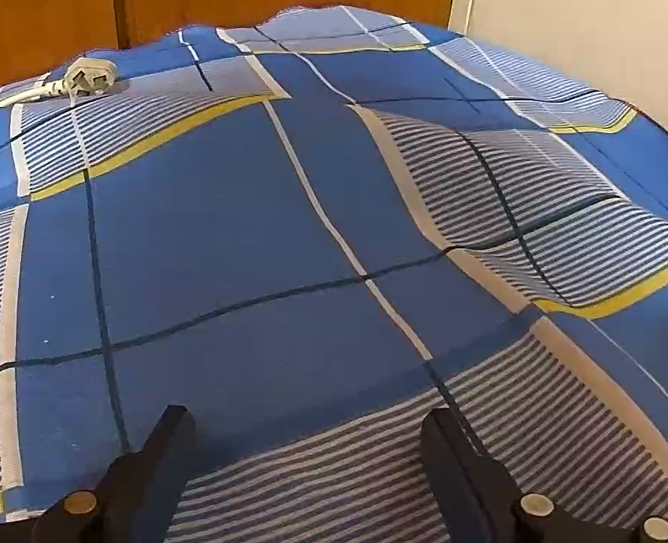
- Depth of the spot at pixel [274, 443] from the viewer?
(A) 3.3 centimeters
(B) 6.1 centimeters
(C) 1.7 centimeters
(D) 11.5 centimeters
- D
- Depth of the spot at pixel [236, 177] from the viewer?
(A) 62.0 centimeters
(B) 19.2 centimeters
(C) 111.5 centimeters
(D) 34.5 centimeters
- B
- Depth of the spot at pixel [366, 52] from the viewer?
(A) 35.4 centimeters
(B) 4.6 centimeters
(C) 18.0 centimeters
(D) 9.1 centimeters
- A
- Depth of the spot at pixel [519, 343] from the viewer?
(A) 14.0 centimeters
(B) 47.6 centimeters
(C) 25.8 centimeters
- A
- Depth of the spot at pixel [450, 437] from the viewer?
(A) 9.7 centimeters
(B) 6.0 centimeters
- A
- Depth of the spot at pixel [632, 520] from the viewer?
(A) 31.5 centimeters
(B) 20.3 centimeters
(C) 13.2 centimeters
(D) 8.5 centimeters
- D
